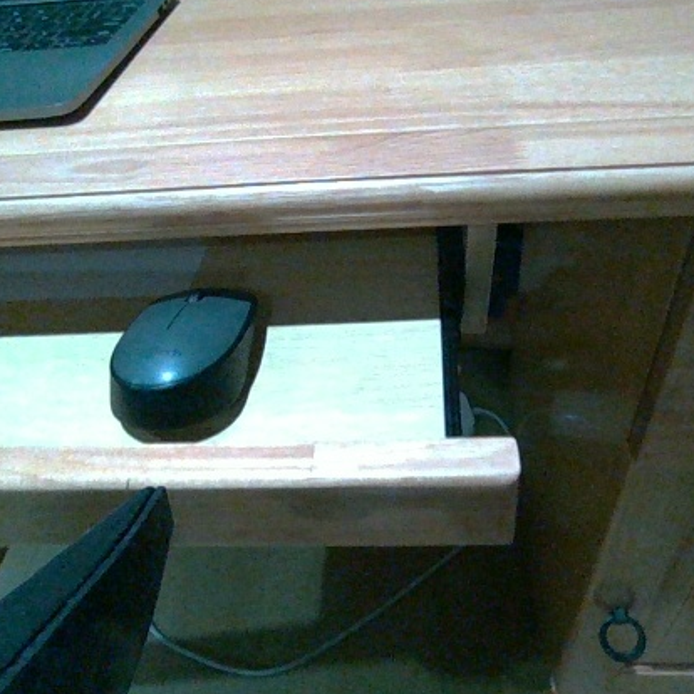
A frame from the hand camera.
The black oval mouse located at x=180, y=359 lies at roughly 0.28 metres from the camera.
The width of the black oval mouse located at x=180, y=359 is 0.06 metres.
